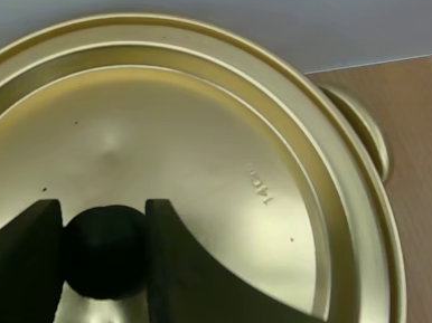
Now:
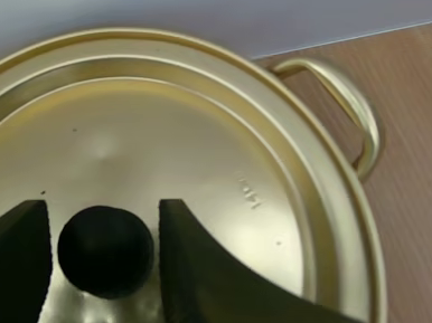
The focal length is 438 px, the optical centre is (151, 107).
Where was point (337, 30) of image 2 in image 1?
[355, 55]
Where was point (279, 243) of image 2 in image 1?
[292, 239]
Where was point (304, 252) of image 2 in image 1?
[313, 251]
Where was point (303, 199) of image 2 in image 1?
[315, 203]
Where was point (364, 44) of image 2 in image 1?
[381, 70]
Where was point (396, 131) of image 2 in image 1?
[408, 154]
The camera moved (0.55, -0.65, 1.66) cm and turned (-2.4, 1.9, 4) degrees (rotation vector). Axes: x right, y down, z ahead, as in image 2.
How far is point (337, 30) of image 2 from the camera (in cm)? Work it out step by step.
In image 1: (355, 55)
Lens distortion: small
With the camera's turn undone = (355, 55) rotated by (2.4, -1.9, -4) degrees = (334, 24)
Disparity in y = 24 - 30 = -6 px, too small to triangulate
Depth: about 24.2 cm
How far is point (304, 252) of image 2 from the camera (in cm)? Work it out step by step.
In image 1: (313, 251)
Lens distortion: small
With the camera's turn undone = (313, 251) rotated by (2.4, -1.9, -4) degrees = (304, 219)
Disparity in y = 219 - 252 = -33 px
Pixels from centre = 219 - 107 = 112 px
Depth = (focal length * move down - pixels from centre * move ahead) / disparity = (438 * (-0.65) - 112 * 1.66) / (-33) = (-284.7 - 185.92) / (-33) = -470.62 / (-33) = 14.3 cm
